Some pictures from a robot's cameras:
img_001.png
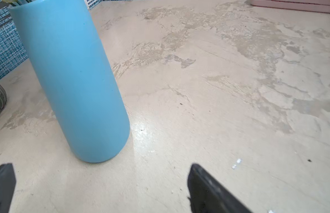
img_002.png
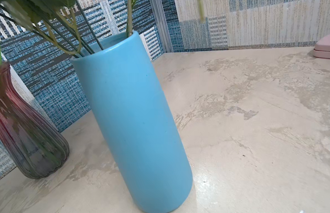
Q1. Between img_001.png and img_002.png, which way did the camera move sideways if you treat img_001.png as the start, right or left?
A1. left

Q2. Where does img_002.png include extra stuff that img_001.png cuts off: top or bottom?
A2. top

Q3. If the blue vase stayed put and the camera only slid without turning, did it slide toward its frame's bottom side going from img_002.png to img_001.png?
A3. yes

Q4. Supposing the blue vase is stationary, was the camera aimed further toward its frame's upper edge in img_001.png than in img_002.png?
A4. no

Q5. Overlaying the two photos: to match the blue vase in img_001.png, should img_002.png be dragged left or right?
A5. left

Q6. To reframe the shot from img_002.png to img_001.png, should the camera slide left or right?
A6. right

